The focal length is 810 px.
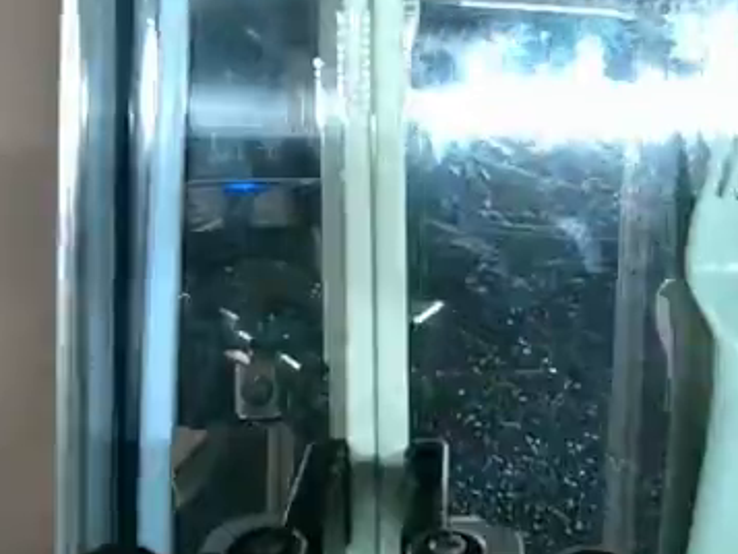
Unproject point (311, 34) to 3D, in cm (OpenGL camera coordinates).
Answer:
(-1.2, 5.3, -17.3)

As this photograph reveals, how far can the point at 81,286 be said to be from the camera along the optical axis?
0.515 ft

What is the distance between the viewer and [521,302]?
0.186m

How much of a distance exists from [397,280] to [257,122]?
5.1 cm

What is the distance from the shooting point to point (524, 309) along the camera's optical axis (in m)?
0.186

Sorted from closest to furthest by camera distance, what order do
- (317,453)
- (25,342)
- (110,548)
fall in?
(110,548) → (317,453) → (25,342)

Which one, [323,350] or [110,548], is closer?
[110,548]

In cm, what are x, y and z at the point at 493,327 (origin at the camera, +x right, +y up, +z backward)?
(2.9, -1.2, -18.6)

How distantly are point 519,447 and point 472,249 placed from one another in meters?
0.049

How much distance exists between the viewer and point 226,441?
7.16 inches

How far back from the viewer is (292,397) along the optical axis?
182 mm

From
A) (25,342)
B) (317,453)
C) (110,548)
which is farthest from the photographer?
(25,342)

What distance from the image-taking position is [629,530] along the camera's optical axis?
195 millimetres

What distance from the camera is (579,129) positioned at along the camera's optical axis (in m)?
0.182

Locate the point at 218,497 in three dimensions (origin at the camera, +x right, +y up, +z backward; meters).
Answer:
(-0.033, -0.048, -0.183)

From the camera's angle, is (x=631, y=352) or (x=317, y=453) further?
(x=631, y=352)

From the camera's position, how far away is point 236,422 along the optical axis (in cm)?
18.2

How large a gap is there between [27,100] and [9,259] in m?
0.034

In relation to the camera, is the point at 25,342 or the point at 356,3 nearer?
the point at 356,3

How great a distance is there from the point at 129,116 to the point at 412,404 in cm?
8.8

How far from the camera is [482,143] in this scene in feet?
0.589

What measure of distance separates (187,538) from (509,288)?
0.298 ft
